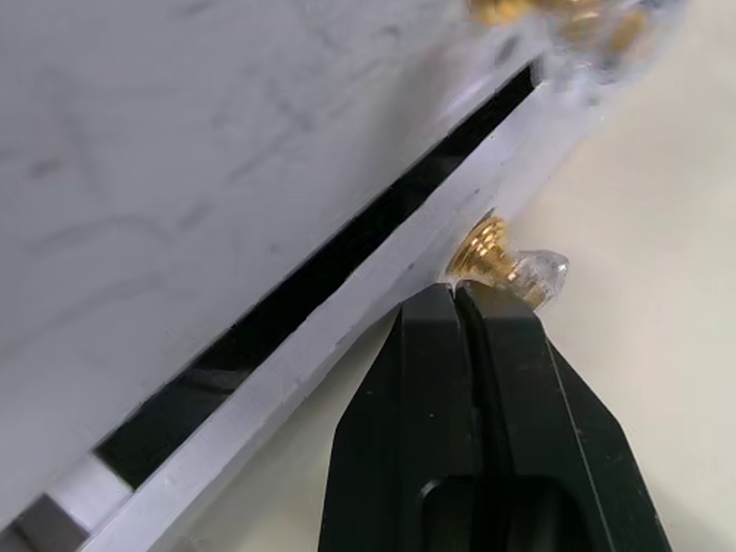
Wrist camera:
Does pixel (36, 218) fall at a range of less than 0.065 m from the camera? Answer yes or no. -> yes
which one closer to camera, pixel (168, 62) or pixel (170, 479)? -> pixel (168, 62)
Camera distance of pixel (65, 31)? (in metres) Digits only. -> 0.032
Can you see whether pixel (713, 532) or pixel (321, 199) is farther from the camera? -> pixel (713, 532)
